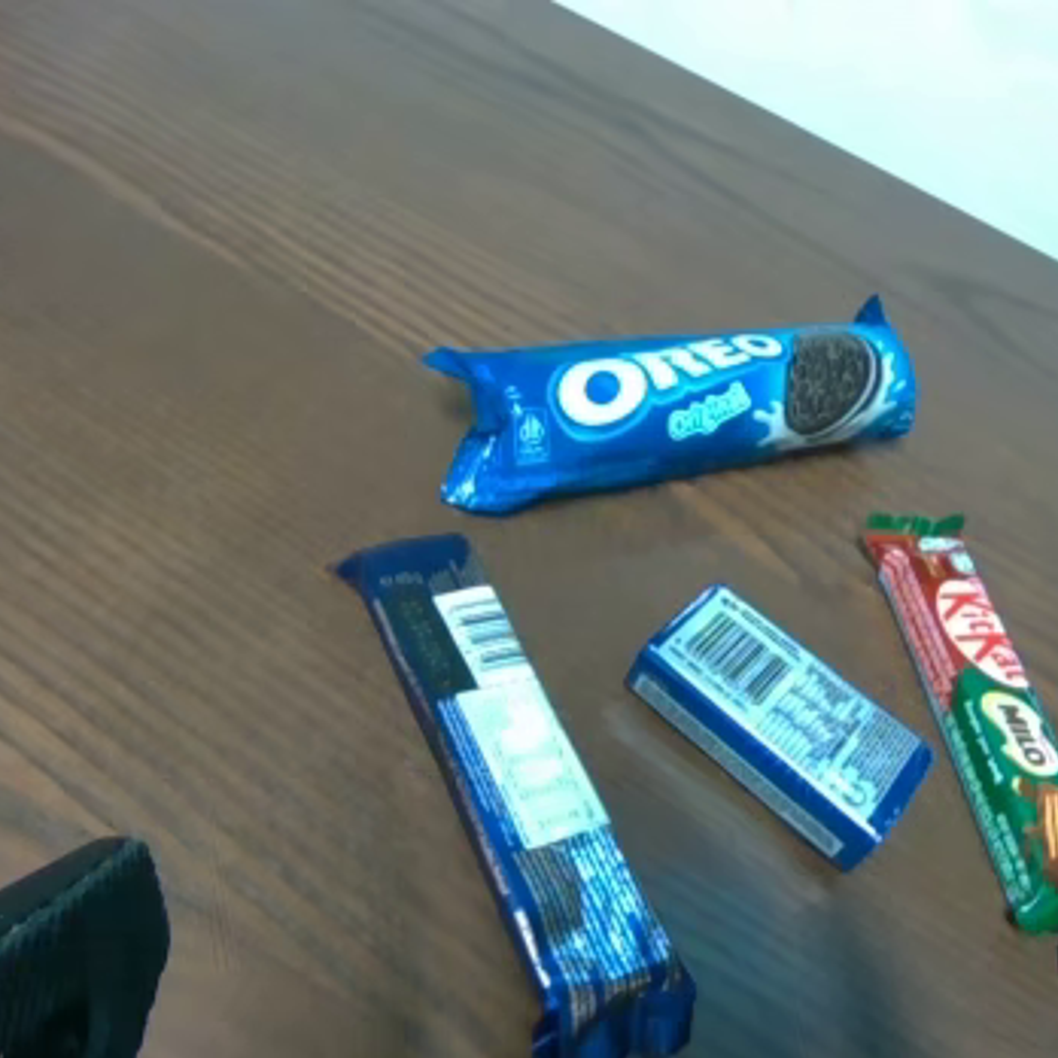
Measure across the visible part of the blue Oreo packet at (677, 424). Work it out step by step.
Physical size ≈ 4.6 cm
Edges: (667, 334), (683, 476)
Size in pixels = sqrt((683 - 667)^2 + (476 - 334)^2) = 143 px
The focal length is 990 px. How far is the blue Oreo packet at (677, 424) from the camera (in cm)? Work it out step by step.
Depth = focal length * physical size / size in pixels = 990 * 4.6 / 143 = 31.8 cm
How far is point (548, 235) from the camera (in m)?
0.42
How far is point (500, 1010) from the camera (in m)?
0.21
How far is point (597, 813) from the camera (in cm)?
22.8
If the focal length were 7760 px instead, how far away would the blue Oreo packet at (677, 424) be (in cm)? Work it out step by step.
Depth = focal length * physical size / size in pixels = 7760 * 4.6 / 143 = 249.6 cm
